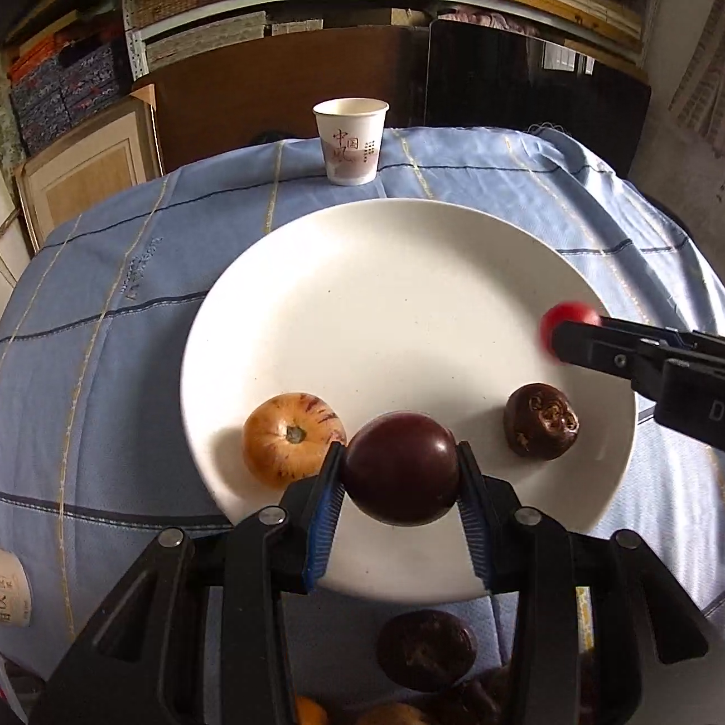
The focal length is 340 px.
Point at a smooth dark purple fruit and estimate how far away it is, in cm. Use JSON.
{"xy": [401, 467], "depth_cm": 9.1}
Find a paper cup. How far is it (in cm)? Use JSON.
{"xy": [348, 124], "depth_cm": 25.0}
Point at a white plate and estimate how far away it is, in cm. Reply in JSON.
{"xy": [380, 305], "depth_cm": 21.7}
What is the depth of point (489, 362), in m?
0.201
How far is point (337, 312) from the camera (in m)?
0.212
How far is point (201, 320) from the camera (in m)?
0.165
